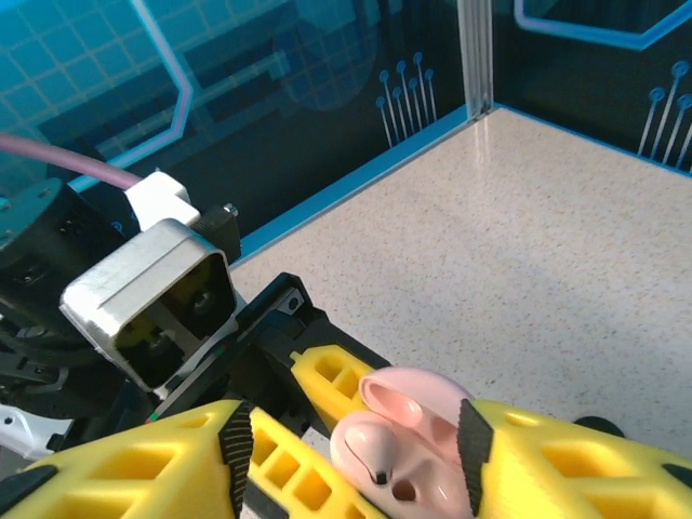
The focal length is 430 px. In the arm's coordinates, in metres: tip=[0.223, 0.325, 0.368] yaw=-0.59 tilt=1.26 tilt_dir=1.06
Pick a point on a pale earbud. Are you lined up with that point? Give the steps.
Pale earbud: at (371, 442)
Going straight down, the gripper lands at: (391, 486)
Offset right in the image ≈ -0.004 m
Offset up in the image ≈ 0.012 m
Image right, in the arm's axes = (cos(yaw), sin(yaw)) = (cos(-0.59), sin(-0.59)) = (0.831, -0.556)
Image up, in the arm's axes = (-sin(yaw), cos(yaw)) = (0.556, 0.831)
Move = offset right · image right + offset up · image up = -0.004 · (0.831, -0.556) + 0.012 · (0.556, 0.831) = (0.003, 0.012) m
Goal = tip + move = (0.223, 0.325) + (0.003, 0.012) = (0.226, 0.337) m
Length of the move = √(0.003² + 0.012²) = 0.012 m
Lined up (within 0.02 m)? 0.012 < 0.02, so yes
